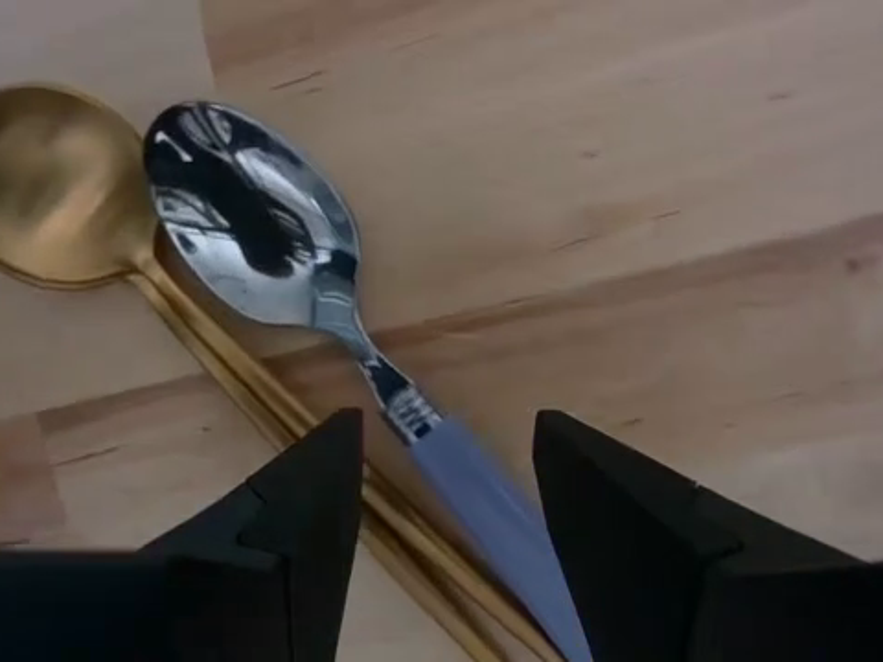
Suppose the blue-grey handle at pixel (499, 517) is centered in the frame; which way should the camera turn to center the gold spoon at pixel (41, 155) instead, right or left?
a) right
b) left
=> b
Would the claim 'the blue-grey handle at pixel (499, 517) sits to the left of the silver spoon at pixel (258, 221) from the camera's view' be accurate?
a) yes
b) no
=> b
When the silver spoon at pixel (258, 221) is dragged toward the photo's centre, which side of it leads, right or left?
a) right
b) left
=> a
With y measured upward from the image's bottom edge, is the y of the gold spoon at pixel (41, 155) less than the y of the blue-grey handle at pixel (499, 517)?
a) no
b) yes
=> a
